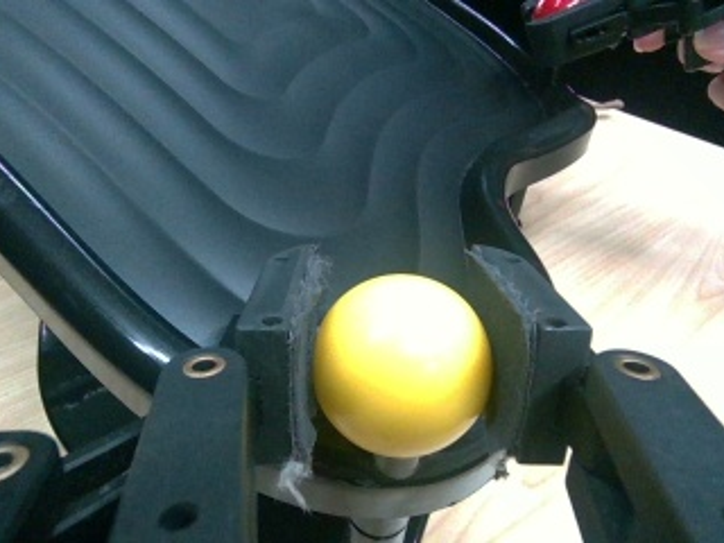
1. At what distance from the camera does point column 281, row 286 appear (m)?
That's 0.085 metres.
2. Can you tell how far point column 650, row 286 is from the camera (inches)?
Close to 12.5 inches.
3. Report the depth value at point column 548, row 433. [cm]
Estimated at 7.6 centimetres.
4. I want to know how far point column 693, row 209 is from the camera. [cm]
Close to 39.2 centimetres.
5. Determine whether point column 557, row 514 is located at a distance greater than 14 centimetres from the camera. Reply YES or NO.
YES
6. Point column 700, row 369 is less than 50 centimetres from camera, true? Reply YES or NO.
YES
